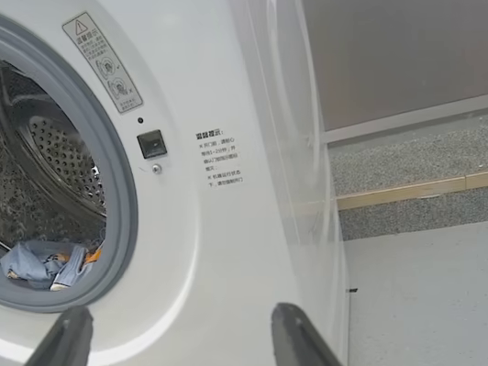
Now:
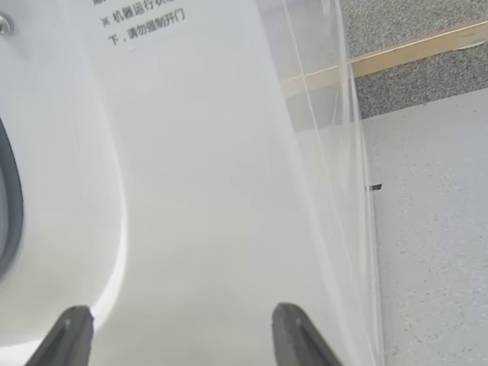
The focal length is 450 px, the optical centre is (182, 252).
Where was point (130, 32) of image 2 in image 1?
[218, 183]
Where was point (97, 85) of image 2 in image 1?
[198, 200]
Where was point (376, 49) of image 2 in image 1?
[360, 190]
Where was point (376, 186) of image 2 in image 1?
[353, 290]
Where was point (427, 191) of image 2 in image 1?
[390, 296]
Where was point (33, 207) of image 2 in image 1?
[139, 257]
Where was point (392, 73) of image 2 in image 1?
[371, 209]
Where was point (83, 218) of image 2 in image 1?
[166, 266]
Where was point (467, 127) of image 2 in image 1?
[425, 254]
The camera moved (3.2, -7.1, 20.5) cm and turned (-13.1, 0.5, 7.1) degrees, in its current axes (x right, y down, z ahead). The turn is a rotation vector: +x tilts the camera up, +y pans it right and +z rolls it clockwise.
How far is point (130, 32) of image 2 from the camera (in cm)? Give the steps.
Same point in image 1: (218, 183)
Lens distortion: small
With the camera's turn undone = (218, 183) rotated by (13.1, -0.5, -7.1) degrees = (200, 68)
Parallax in x = 200 − 130 = 70 px
Pixels from centre = 200 − 182 = 18 px
Depth = (focal length × move right − pixels from centre × move ahead) ÷ parallax = (450 × 3.2 − 18 × 20.5) ÷ 70 = (1440 − 369) ÷ 70 = 1071 ÷ 70 = 15.3 cm
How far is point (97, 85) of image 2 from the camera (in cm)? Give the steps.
Same point in image 1: (198, 200)
Lens distortion: small
With the camera's turn undone = (198, 200) rotated by (13.1, -0.5, -7.1) degrees = (181, 90)
Parallax in x = 181 − 97 = 84 px
Pixels from centre = 181 − 182 = -1 px
Depth = (focal length × move right − pixels from centre × move ahead) ÷ parallax = (450 × 3.2 − (-1) × 20.5) ÷ 84 = (1440 − (-20.5)) ÷ 84 = 1460.5 ÷ 84 = 17.4 cm
